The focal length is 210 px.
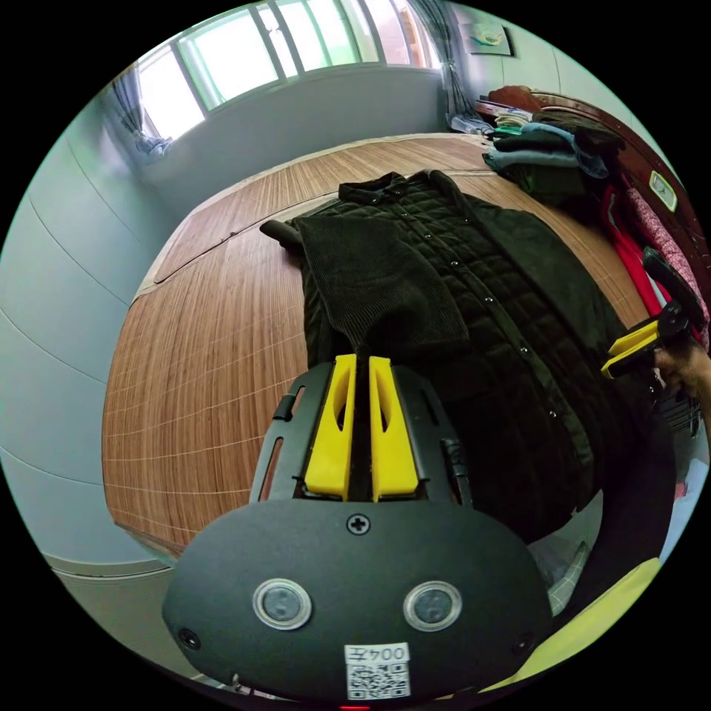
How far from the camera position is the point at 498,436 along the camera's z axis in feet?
0.611

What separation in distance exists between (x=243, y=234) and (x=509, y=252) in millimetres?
650

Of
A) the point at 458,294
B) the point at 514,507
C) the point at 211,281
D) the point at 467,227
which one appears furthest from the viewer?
the point at 211,281

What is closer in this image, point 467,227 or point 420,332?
point 420,332

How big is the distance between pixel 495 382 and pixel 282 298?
0.342 metres

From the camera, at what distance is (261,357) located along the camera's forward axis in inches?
11.65

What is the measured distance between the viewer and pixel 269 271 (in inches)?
14.73

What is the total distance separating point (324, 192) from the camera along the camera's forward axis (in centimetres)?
49.1

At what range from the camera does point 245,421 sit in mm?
259

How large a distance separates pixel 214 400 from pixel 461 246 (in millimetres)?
485

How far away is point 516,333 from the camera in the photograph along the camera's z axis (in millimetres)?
228

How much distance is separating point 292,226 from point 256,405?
1.213 feet

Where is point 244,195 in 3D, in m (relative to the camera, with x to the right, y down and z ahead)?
(-0.506, -0.738, 0.667)

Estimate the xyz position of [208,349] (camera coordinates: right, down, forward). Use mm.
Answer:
(-273, -22, 324)

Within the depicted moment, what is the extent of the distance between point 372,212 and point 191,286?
497 millimetres

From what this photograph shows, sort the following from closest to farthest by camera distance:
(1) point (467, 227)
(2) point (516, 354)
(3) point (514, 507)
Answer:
(3) point (514, 507) < (2) point (516, 354) < (1) point (467, 227)

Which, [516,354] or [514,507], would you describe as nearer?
[514,507]

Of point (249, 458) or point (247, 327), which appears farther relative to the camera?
point (247, 327)

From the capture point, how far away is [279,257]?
1.272ft

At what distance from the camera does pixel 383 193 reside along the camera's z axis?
1.287ft

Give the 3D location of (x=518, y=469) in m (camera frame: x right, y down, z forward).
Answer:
(0.175, 0.117, 0.167)

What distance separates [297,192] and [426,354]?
67.9 centimetres

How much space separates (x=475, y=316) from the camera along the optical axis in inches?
9.76
